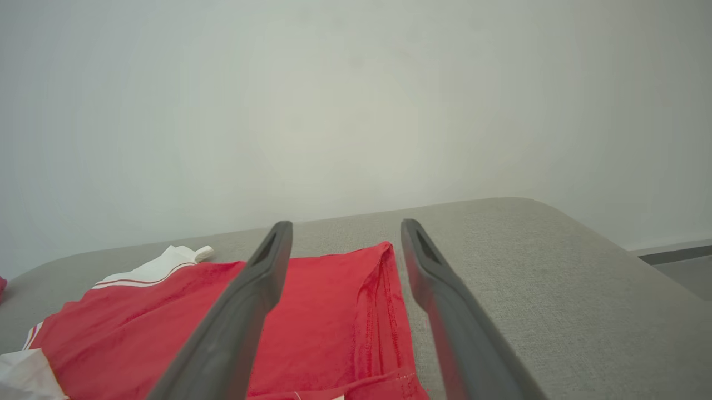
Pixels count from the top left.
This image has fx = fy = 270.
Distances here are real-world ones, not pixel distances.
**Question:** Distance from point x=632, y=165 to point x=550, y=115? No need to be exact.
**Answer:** 24 centimeters

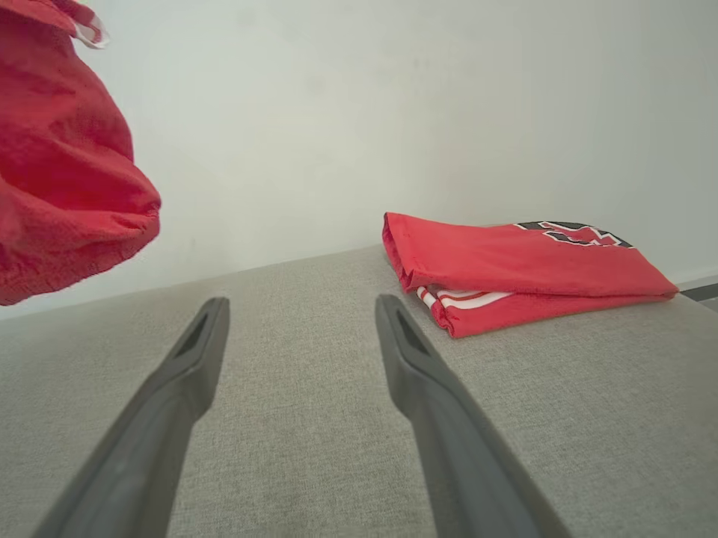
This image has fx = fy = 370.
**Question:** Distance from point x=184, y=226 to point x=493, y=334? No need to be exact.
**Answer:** 49 centimeters

